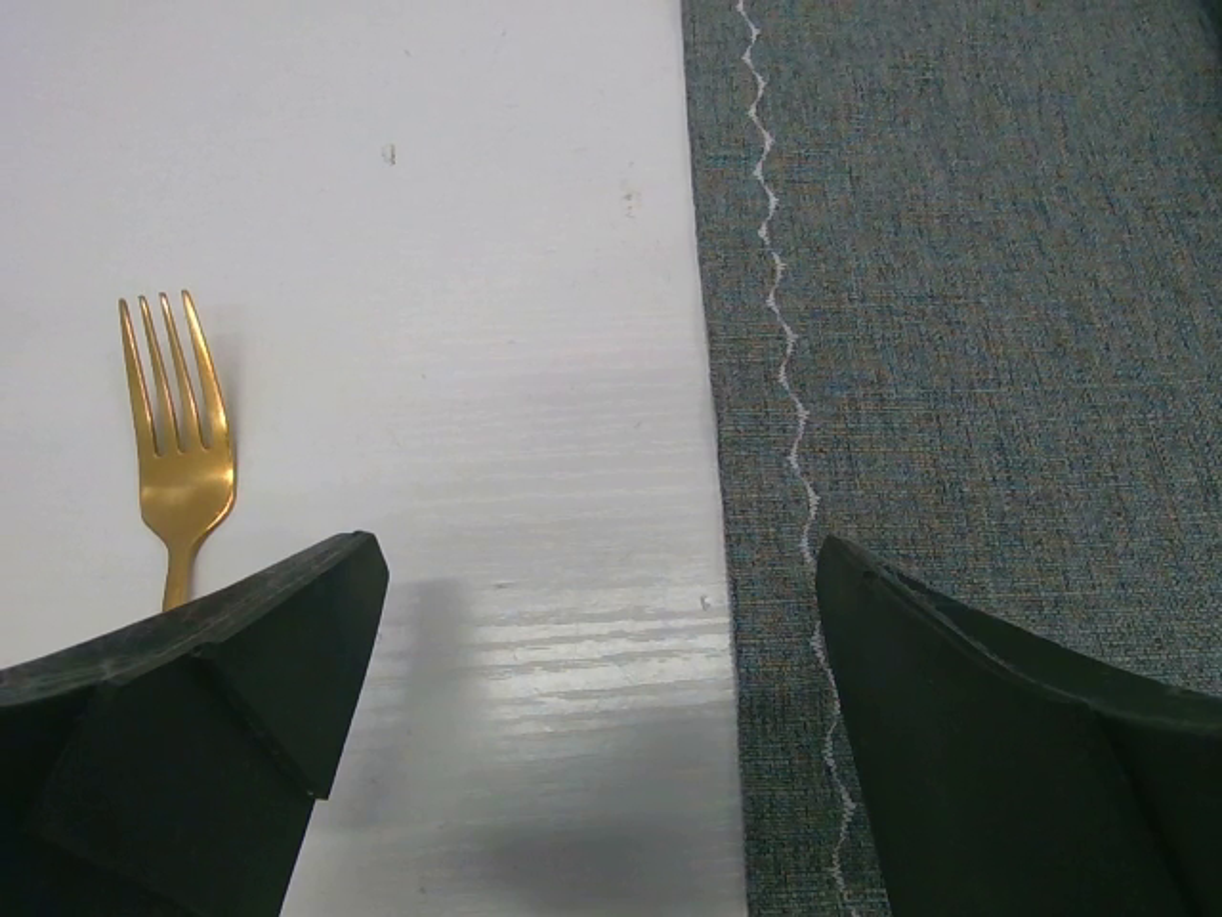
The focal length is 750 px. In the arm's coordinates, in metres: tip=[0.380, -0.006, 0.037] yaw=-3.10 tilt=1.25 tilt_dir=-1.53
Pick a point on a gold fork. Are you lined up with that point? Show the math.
Gold fork: at (188, 472)
Spot straight below the gripper: (605, 580)
Error right in the picture: about -0.106 m
Error up in the picture: about 0.026 m
Picture right, in the arm's axes = (cos(yaw), sin(yaw)) = (cos(-3.10), sin(-3.10)) = (-0.999, -0.042)
Picture up, in the arm's axes = (-sin(yaw), cos(yaw)) = (0.042, -0.999)
Move = error right * picture right + error up * picture up = -0.106 * (-0.999, -0.042) + 0.026 * (0.042, -0.999) = (0.107, -0.022) m
Goal = tip + move = (0.380, -0.006) + (0.107, -0.022) = (0.487, -0.028) m
Distance to move = sqrt(0.107^2 + (-0.022)^2) = 0.109 m
Lined up (within 0.02 m)? 0.109 >= 0.02, so no
